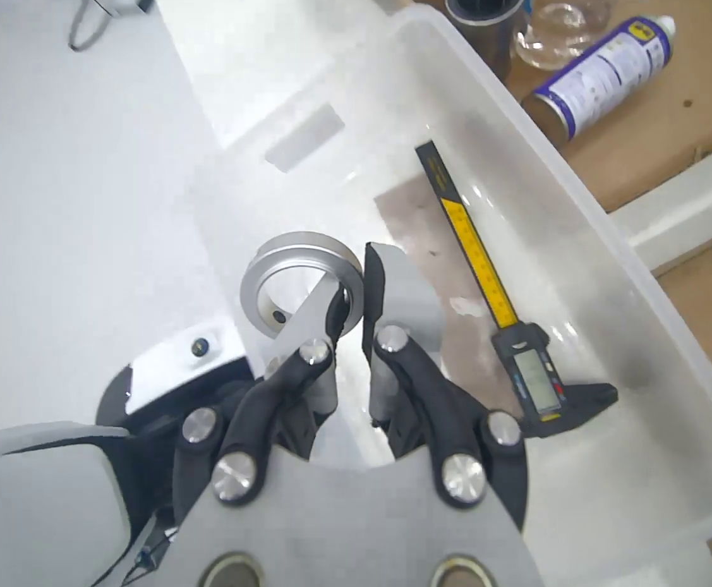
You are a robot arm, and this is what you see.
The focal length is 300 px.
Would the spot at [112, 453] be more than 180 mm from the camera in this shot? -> Yep
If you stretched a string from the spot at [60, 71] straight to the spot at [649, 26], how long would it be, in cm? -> 288.6 cm
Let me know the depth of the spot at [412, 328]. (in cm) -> 9.4 cm
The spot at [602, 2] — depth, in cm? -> 16.1 cm
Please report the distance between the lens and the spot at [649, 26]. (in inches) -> 6.4 in
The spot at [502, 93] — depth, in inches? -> 5.7 in
